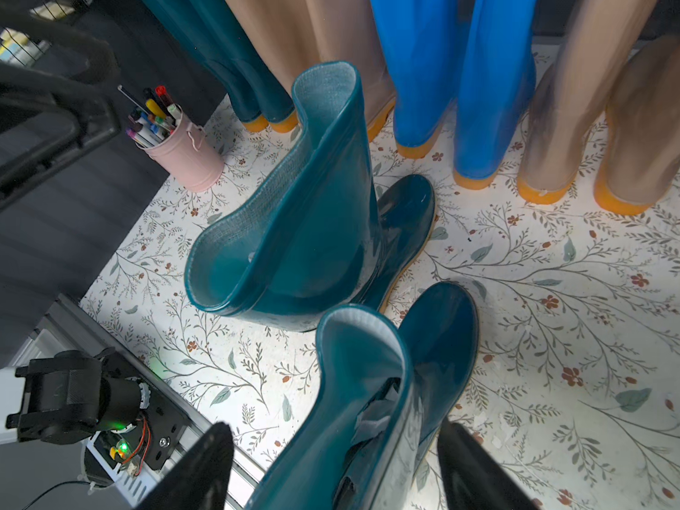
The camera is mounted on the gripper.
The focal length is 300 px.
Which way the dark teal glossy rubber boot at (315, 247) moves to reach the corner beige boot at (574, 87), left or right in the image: right.
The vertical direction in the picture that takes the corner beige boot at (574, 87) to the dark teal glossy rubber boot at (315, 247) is down.
